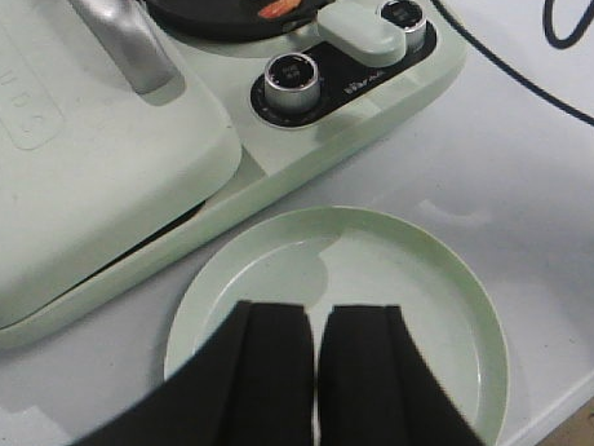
A string stretched from point column 537, row 88 to point column 465, row 357 would measure 22 cm.
Of point column 205, row 382 and point column 218, row 16, the one in front from the camera's view is point column 205, row 382.
In the comparison between point column 537, row 88 and point column 431, row 295, the closer to the camera is point column 431, row 295.
The z-distance from the camera to point column 465, row 357 is 36 cm.
In camera coordinates, point column 274, row 241 has a depth of 39 cm.
